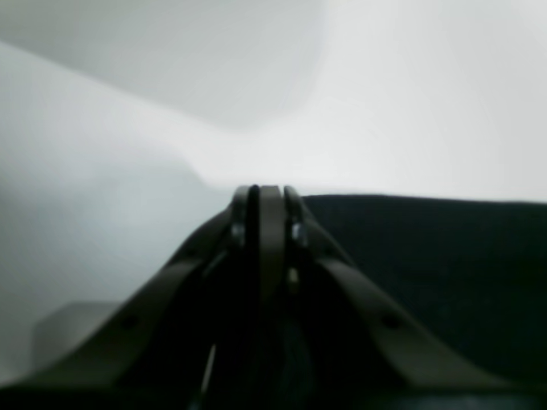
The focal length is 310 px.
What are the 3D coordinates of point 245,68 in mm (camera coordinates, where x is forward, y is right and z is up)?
(178, -16, 78)

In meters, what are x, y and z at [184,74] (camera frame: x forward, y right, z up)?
(0.174, -0.050, 0.074)

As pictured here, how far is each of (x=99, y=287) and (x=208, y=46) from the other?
0.474 ft

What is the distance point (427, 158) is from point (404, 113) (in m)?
0.03

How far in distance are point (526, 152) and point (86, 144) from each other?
24.5 cm

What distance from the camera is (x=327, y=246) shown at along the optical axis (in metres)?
0.09

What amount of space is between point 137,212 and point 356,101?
5.31 inches

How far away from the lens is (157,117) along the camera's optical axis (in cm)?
16.8

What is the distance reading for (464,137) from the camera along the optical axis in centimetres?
17.8

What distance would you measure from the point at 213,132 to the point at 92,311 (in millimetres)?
110

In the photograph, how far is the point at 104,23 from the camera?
177 millimetres

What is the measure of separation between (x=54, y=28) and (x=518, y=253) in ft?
0.94

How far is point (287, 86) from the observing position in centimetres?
17.7

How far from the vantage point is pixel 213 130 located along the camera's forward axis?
0.17 m

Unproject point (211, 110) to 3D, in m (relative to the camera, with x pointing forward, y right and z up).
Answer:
(0.171, -0.035, 0.053)

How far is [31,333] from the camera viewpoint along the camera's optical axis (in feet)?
0.47

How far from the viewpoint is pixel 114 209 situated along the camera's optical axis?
0.16 meters

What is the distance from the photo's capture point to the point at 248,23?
7.21 inches
